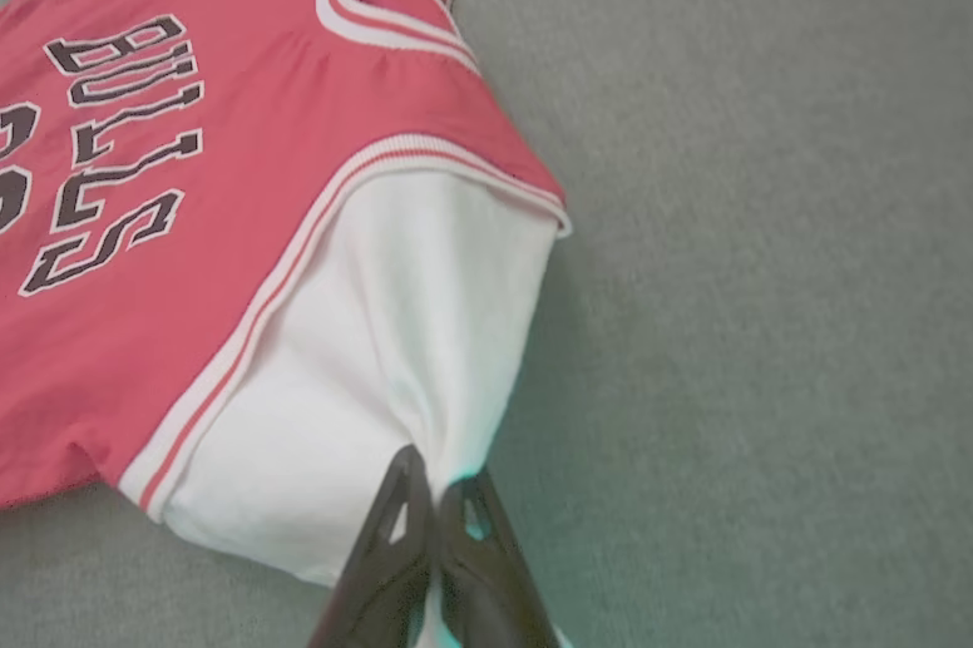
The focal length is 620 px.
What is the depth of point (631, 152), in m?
0.21
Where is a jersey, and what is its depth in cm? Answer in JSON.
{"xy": [21, 222], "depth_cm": 23.7}
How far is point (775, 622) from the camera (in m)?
0.15
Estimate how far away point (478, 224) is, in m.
0.13
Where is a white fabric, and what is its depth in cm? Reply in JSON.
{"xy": [395, 335], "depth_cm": 11.4}
